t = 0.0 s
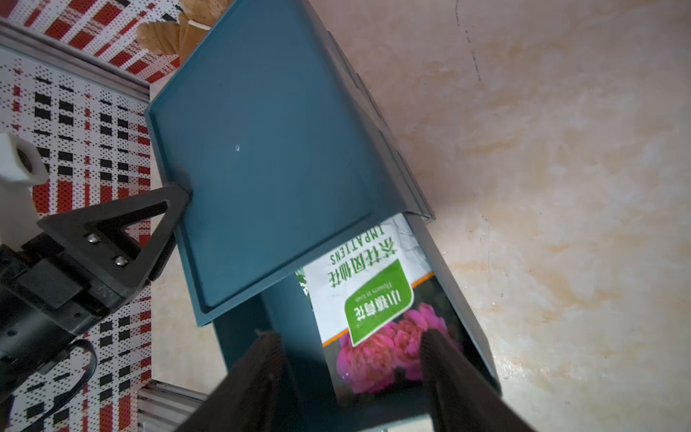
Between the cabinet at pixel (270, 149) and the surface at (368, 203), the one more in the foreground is the surface at (368, 203).
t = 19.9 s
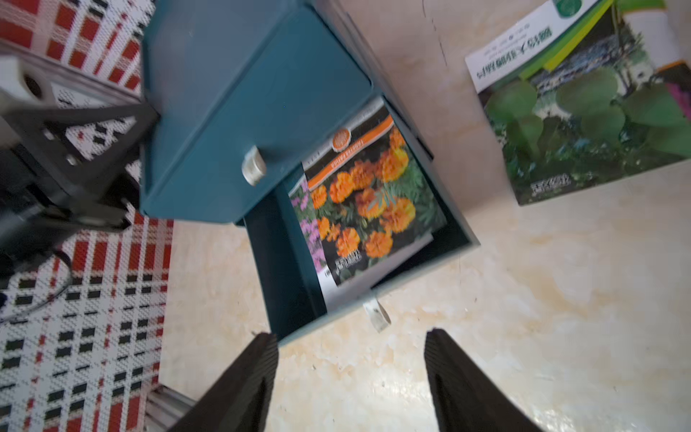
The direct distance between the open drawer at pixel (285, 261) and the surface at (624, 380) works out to 30 cm.
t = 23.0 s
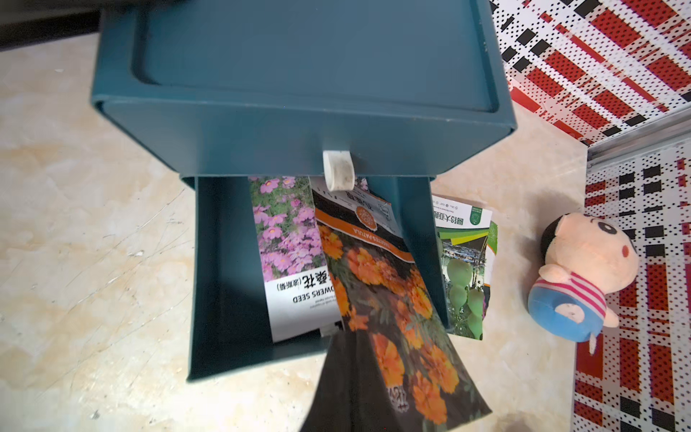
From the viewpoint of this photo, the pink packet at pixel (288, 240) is 22 cm away.
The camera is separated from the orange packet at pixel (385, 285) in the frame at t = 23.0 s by 14 cm.
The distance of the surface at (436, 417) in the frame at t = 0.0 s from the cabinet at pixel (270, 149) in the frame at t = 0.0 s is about 17 cm.
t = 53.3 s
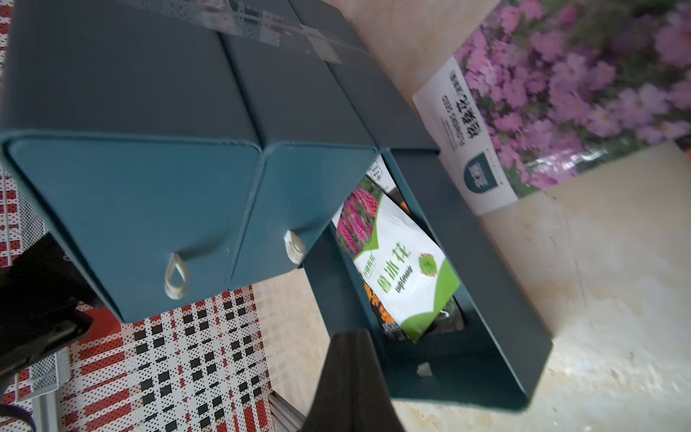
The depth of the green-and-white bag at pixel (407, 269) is 23 cm.
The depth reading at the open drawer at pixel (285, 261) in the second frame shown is 26 cm.
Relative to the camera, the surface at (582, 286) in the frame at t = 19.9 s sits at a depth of 21 cm.
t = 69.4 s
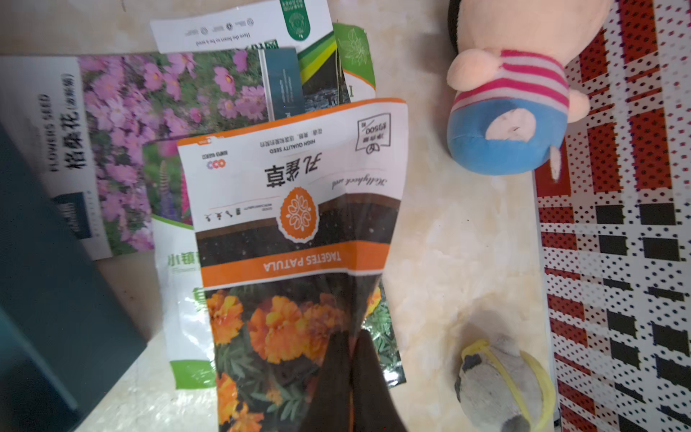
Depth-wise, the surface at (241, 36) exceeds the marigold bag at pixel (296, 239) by 6 cm.
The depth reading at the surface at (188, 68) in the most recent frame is 16 cm.
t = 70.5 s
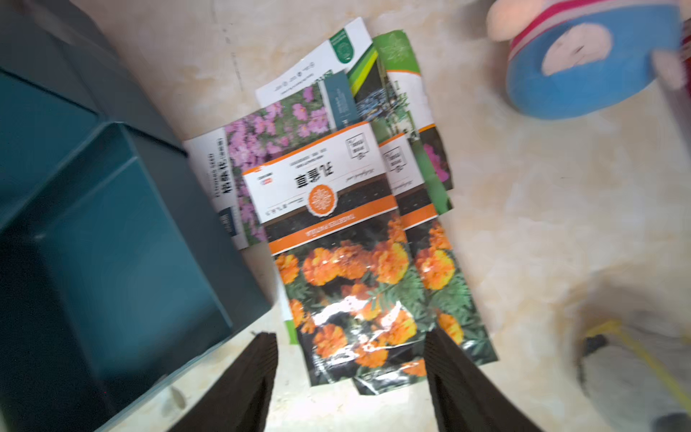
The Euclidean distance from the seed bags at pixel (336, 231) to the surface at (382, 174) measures 5 cm.
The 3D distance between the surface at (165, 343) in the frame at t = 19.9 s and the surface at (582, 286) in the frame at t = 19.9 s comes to 84 cm.
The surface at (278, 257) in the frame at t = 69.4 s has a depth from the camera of 11 cm.
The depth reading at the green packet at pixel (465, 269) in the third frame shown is 36 cm.
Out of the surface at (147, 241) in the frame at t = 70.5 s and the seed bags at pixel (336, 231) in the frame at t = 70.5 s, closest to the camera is the seed bags at pixel (336, 231) in the frame at t = 70.5 s.
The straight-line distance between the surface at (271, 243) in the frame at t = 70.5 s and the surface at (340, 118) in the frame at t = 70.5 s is 12 cm.
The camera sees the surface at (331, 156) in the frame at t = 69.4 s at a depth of 11 cm.
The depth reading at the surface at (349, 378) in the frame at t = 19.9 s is 32 cm.
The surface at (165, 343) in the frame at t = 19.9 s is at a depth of 63 cm.
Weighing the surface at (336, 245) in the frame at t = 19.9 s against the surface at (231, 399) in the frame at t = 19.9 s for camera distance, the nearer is the surface at (231, 399) in the frame at t = 19.9 s.
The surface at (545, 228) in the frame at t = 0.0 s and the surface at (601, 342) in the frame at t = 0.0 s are 12 cm apart.
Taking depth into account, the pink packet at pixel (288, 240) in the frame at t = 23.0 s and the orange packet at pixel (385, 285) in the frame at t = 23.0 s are 11 cm apart.
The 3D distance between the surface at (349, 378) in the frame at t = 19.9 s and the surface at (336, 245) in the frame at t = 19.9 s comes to 20 cm.
